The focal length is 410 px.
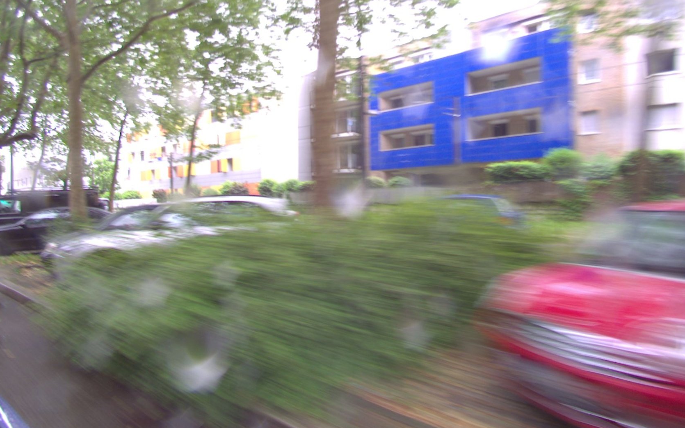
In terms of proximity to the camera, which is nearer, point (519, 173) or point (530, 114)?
point (519, 173)

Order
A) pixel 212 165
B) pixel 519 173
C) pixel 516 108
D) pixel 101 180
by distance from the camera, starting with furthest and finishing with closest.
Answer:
pixel 101 180, pixel 212 165, pixel 516 108, pixel 519 173

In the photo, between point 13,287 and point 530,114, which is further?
point 530,114

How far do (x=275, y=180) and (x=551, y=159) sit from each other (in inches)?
854

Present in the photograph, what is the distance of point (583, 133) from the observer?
2355 cm

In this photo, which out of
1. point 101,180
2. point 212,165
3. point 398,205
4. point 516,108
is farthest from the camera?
point 101,180

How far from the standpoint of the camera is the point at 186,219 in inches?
202

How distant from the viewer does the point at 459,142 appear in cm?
2611

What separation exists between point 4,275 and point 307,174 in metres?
26.9

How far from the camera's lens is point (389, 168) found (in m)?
29.3

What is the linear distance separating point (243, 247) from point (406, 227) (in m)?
2.05

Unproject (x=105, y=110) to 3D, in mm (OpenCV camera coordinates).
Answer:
(-19718, -8355, 32813)

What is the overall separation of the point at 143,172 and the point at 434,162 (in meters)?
44.3

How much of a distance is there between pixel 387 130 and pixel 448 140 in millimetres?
4799

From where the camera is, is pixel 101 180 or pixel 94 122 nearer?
pixel 94 122

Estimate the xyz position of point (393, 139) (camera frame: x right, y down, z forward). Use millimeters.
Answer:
(3799, -5495, 31057)

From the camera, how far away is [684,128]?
854 inches

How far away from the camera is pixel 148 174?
5400cm

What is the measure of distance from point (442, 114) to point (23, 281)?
2411 centimetres

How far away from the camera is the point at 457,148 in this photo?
21263mm

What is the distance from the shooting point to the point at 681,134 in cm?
2170

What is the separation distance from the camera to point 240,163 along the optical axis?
4210 cm

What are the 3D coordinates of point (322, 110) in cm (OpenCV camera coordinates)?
(-26, -128, 513)
